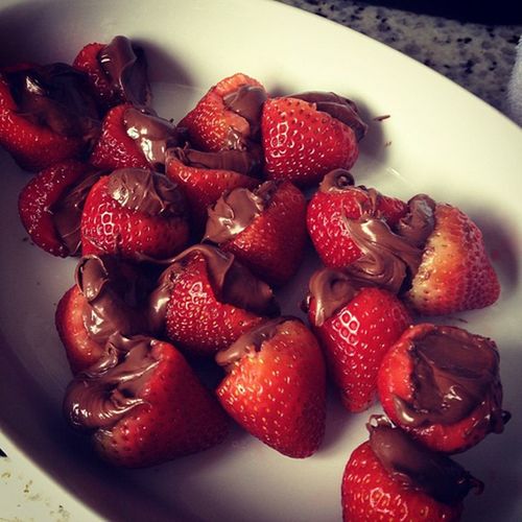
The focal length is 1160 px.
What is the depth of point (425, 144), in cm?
39.2
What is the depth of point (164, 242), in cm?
35.8
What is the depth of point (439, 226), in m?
0.36
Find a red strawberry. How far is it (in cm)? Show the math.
Pixel: (143, 405)
Edge pixels: (70, 386), (227, 426)
Size in pixels = √((227 − 70)² + (426 − 386)²) = 162 px
Real size ≈ 4.6 cm
Distance from the camera = focal length × real size ÷ size in pixels = 1160 × 4.6 ÷ 162 = 32.9 cm
